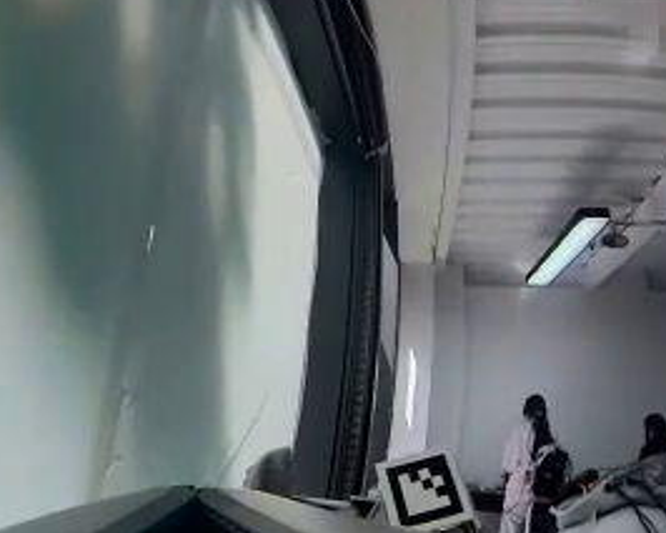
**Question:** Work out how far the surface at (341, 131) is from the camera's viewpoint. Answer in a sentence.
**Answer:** From the lens, the surface at (341, 131) is about 656 millimetres away.

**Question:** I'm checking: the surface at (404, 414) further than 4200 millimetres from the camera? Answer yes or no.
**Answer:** No.

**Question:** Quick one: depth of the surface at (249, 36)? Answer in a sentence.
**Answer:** The depth at the surface at (249, 36) is 363 millimetres.

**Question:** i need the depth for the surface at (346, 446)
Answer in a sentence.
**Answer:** Seen from the camera, the surface at (346, 446) lies at a depth of 500 millimetres.

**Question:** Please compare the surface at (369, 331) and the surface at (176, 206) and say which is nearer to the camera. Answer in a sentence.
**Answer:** Looking at the surface at (369, 331) and the surface at (176, 206), what sits nearer the lens is the surface at (176, 206).

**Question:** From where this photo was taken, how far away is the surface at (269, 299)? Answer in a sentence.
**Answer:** The estimated depth of the surface at (269, 299) from the camera is 395 millimetres.

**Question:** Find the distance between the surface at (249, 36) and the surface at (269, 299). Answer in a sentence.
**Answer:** The 3D distance between the surface at (249, 36) and the surface at (269, 299) comes to 276 millimetres.

